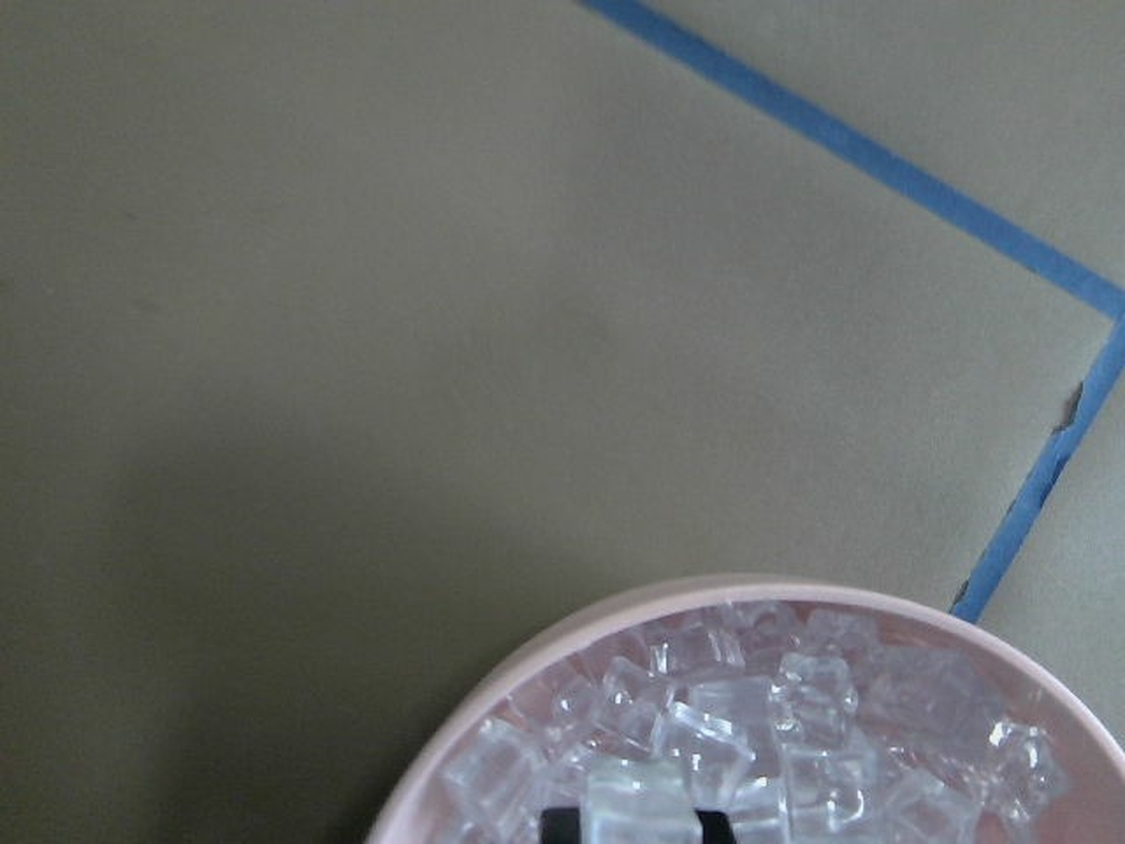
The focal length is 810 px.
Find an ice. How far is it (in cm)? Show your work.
Pixel: (704, 721)
Edge pixels: (664, 713), (735, 784)
Size in the image = sqrt((735 - 664)^2 + (784 - 713)^2) = 100 px
Physical size ≈ 2.5 cm
Distance = focal length * physical size / size in the image = 810 * 2.5 / 100 = 20.2 cm
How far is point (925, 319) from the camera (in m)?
0.275
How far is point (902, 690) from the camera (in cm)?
21.7
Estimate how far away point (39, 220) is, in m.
0.260
